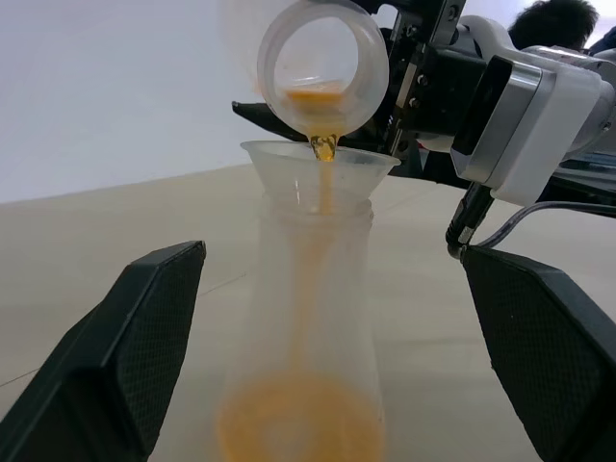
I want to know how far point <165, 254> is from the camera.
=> 3.3 inches
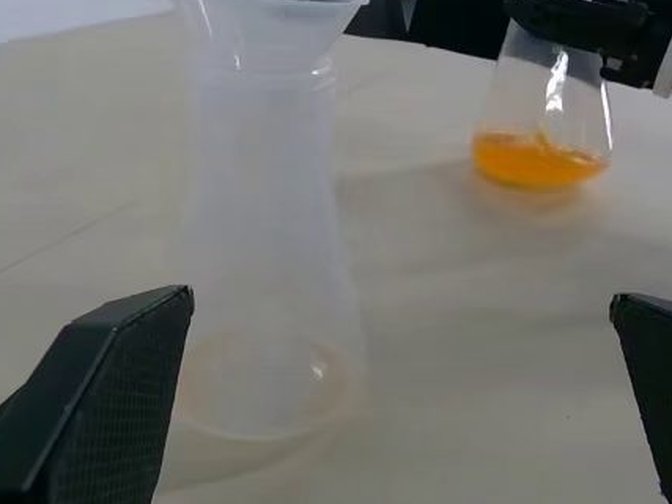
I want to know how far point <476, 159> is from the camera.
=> 16.0 inches
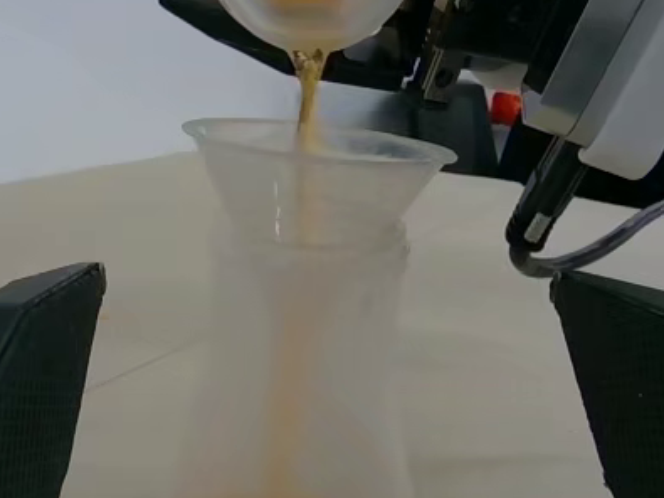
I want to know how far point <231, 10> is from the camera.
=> 7.1 inches
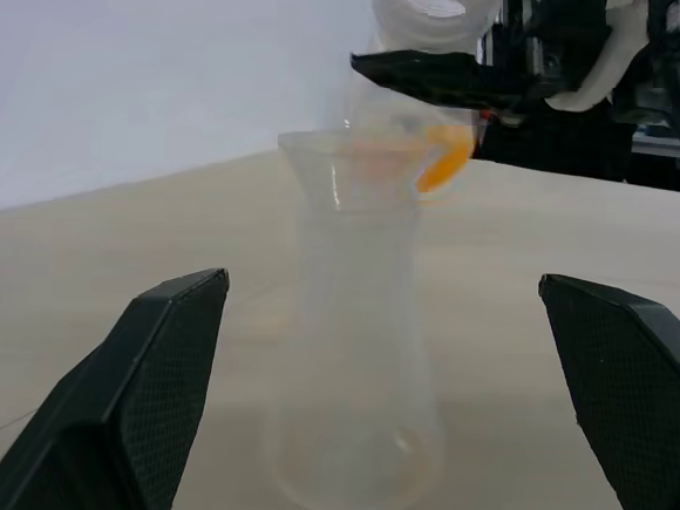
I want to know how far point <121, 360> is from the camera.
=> 2.5 inches
